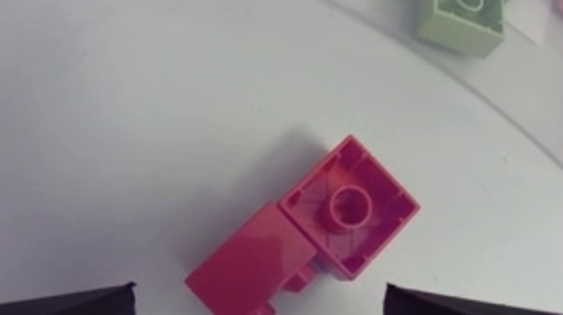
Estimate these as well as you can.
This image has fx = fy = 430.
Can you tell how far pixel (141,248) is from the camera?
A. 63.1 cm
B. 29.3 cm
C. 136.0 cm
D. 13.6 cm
D
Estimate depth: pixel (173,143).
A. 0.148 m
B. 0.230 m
A
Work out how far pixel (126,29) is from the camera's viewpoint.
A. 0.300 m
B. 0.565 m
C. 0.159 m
C
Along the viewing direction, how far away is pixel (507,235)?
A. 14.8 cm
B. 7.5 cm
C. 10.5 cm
A
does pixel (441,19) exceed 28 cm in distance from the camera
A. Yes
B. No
B
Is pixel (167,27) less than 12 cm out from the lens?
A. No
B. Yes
A
